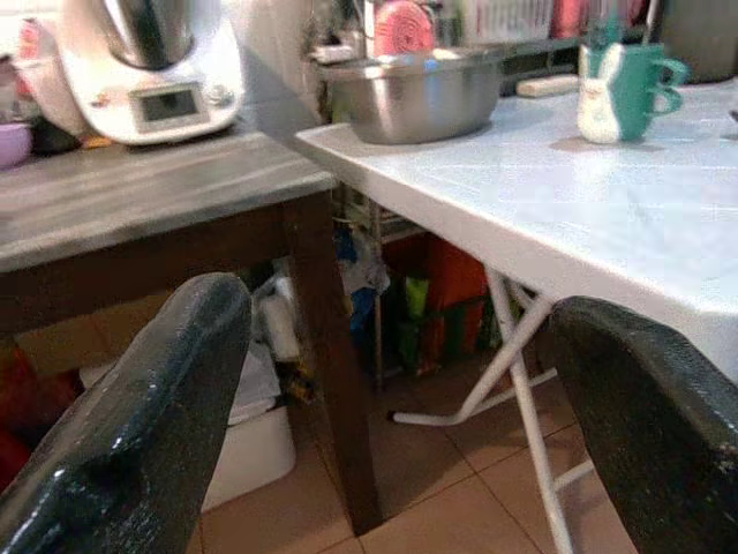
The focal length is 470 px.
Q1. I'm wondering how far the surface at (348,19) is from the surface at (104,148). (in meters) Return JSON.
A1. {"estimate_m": 0.542}

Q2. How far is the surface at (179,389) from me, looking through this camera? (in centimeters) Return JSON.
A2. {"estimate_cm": 6.5}

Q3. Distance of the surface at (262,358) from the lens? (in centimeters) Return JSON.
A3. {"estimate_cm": 101.0}

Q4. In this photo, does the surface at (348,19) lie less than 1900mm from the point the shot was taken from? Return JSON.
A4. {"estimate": true}

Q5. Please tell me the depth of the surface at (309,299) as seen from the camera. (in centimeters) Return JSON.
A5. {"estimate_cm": 64.4}

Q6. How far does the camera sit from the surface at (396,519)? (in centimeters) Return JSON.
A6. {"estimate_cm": 93.2}

